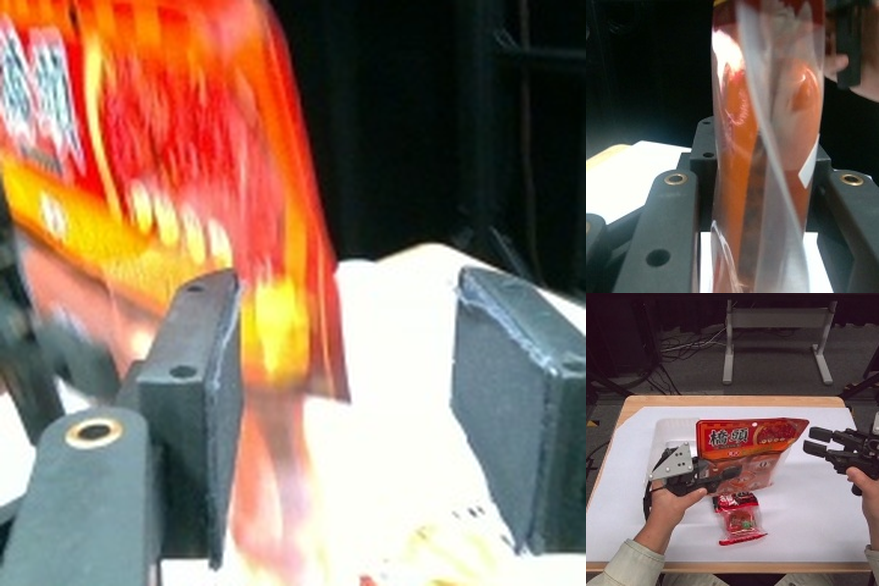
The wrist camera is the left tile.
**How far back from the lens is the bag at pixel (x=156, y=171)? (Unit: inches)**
5.9 inches.

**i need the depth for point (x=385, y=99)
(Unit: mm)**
1536 millimeters.

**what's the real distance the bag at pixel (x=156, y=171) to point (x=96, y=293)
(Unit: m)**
0.058 meters.

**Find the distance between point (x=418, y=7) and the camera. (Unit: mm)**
1497 millimeters.

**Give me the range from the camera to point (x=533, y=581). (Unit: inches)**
14.1 inches.

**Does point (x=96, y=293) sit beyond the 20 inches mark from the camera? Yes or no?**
No.

